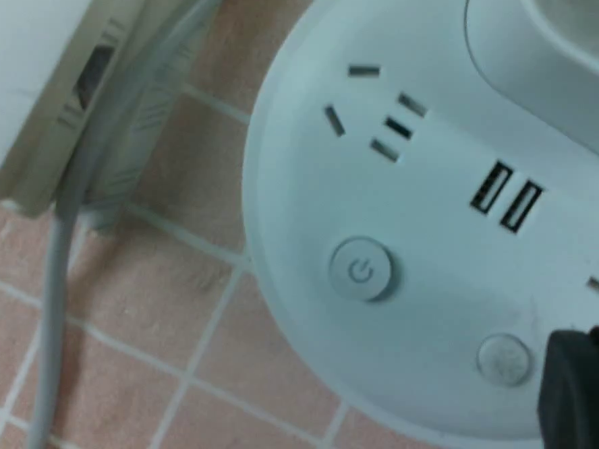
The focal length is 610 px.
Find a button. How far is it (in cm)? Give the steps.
Position in the image: (361, 269)
Opposite edges: (329, 269), (391, 269)
Apparent size = 391 - 329 = 62 px
True size ≈ 1.6 cm
Distance from the camera = focal length * true size / apparent size = 610 * 1.6 / 62 = 15.7 cm
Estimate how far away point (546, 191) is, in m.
0.151
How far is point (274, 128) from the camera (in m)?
0.154
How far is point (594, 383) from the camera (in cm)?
9.2
